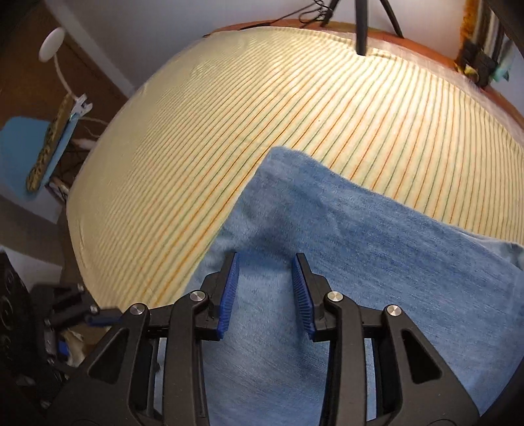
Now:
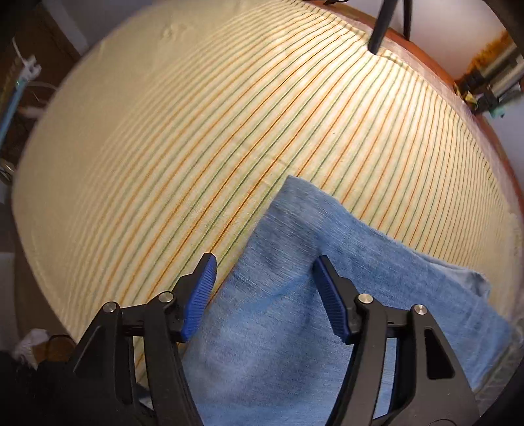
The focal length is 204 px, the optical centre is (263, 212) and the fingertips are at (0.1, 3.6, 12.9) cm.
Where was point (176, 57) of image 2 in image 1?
[200, 90]
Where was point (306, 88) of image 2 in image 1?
[296, 93]
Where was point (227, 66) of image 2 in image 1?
[237, 89]
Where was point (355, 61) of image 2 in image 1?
[342, 64]
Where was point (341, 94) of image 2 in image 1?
[327, 91]
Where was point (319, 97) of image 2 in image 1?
[307, 97]
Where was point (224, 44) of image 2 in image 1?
[236, 74]
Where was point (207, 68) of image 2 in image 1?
[222, 93]
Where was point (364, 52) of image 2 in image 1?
[351, 56]
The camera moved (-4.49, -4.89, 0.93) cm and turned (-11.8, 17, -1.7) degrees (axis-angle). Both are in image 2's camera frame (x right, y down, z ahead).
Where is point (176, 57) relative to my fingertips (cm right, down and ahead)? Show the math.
Match in image 1: (200, 90)
Lens distortion: too large to triangulate
Depth by eye ≈ 13.7 cm
Right of the camera ≈ -8.3 cm
Down from the camera ≈ -14.6 cm
From the fingertips = (right, down, depth) - fingertips = (-8.3, -14.6, 13.7) - (0.1, 3.6, 12.9) = (-8.4, -18.2, 0.8) cm
Between the fingers? no
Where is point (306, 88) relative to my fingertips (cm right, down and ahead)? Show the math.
Match in image 1: (296, 93)
Lens distortion: noticeable, but triangulation still works here
With the camera's turn undone = (296, 93) rotated by (11.8, -17, 1.7) degrees = (240, 29)
Shift in x = 240 - 306 = -66 px
Pixels from centre = 240 - 263 = -23 px
Depth = (focal length × move right - pixels from centre × move ahead) / shift = (204 × (-4.49) - (-23) × 0.93) / (-66) = (-915.96 - (-21.39)) / (-66) = -894.57 / (-66) = 13.6 cm
Right of the camera ≈ 3.3 cm
Down from the camera ≈ -9.7 cm
From the fingertips = (right, down, depth) - fingertips = (3.3, -9.7, 13.6) - (0.1, 3.6, 12.9) = (3.2, -13.3, 0.7) cm
Between the fingers? no
